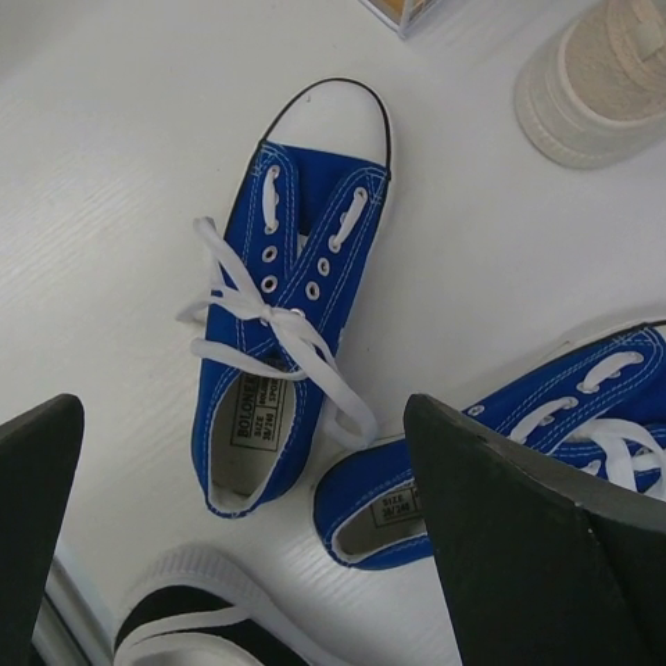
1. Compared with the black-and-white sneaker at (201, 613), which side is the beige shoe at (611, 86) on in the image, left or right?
right
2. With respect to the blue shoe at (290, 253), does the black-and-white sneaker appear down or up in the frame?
down
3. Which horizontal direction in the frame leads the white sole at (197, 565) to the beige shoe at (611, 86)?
right
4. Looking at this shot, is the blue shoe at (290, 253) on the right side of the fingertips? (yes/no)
yes
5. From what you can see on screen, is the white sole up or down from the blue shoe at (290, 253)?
down
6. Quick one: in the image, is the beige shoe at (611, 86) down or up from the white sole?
up
